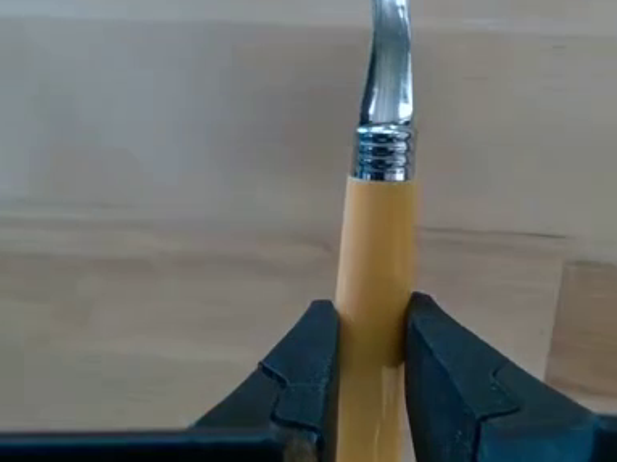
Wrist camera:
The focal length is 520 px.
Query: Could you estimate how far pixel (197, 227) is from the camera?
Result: around 0.144 meters
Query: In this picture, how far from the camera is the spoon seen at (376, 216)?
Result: around 0.097 meters
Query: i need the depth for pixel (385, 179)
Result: around 0.096 meters
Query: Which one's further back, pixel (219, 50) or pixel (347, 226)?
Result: pixel (219, 50)
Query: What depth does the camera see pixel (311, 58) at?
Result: around 0.129 meters
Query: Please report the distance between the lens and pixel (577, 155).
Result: around 0.125 meters
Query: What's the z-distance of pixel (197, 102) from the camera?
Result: around 0.135 meters
